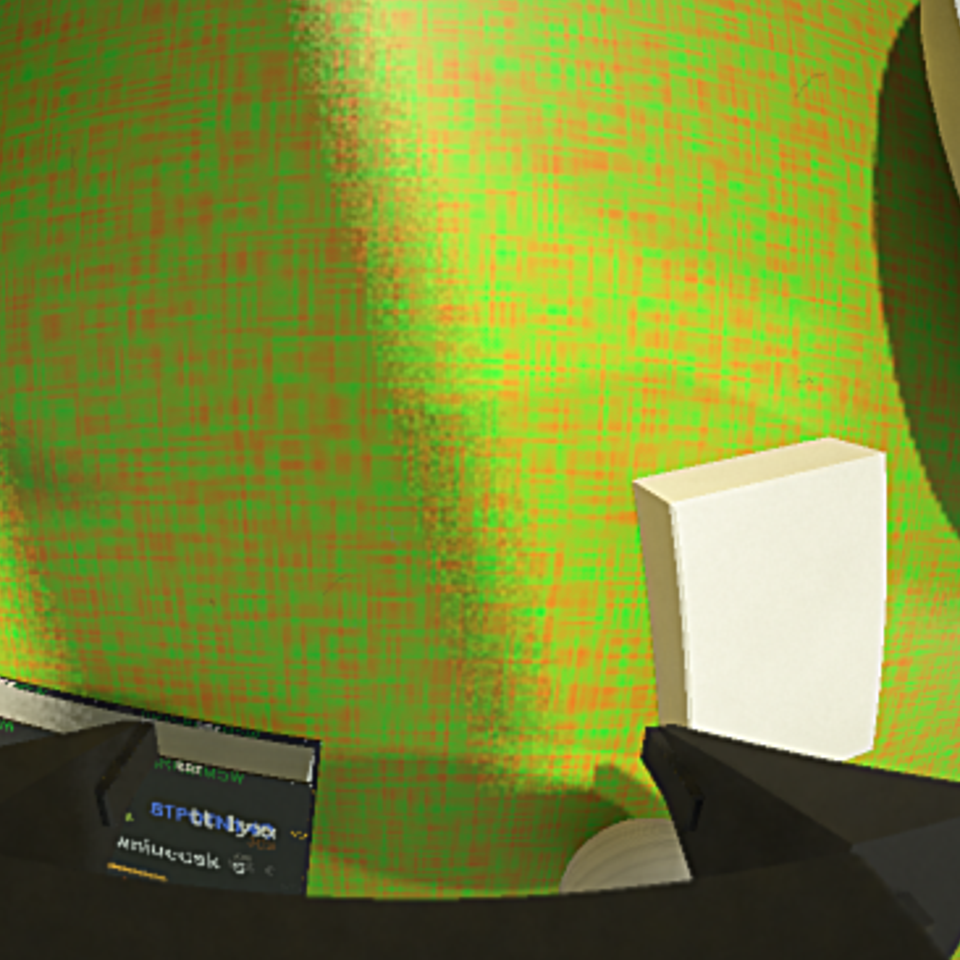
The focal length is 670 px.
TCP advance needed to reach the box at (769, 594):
27 millimetres
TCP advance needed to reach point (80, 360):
50 millimetres
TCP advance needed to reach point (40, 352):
50 millimetres
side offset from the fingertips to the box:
Right 72 millimetres
